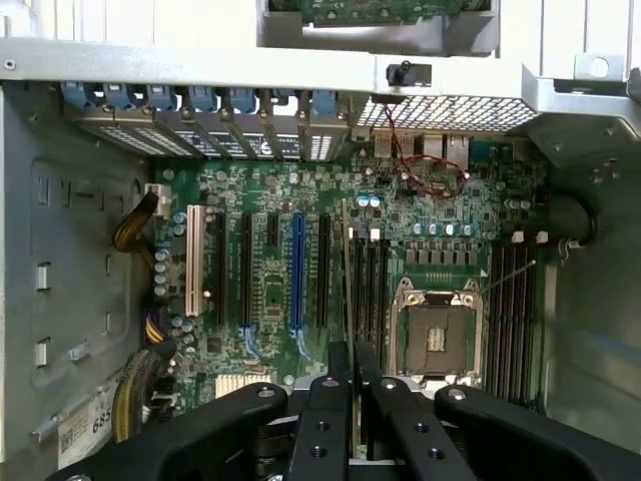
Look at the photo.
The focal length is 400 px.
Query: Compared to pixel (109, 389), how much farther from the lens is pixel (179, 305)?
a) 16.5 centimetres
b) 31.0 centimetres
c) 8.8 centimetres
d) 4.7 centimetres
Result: d
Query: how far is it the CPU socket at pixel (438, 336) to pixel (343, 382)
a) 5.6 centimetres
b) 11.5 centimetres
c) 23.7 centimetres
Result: c
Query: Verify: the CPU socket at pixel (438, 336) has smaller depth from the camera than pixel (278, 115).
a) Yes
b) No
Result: b
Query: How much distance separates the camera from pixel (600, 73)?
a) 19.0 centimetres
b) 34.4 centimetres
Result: a
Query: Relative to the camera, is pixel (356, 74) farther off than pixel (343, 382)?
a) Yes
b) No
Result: a
